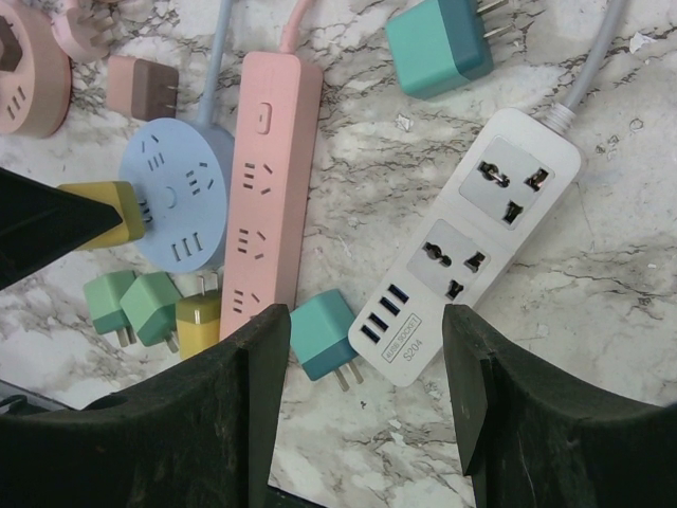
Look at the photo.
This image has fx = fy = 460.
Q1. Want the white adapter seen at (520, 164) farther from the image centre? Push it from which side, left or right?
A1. left

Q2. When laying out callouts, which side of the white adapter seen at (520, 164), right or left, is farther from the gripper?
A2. right

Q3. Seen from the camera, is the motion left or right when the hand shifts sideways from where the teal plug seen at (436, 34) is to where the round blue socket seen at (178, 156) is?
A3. left

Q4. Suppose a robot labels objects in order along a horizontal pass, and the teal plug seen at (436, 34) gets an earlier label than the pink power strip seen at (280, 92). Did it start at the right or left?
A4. right

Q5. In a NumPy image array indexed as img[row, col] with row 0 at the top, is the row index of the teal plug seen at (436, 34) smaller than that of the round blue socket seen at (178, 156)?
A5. yes

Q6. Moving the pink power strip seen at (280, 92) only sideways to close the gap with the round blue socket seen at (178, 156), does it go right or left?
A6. left

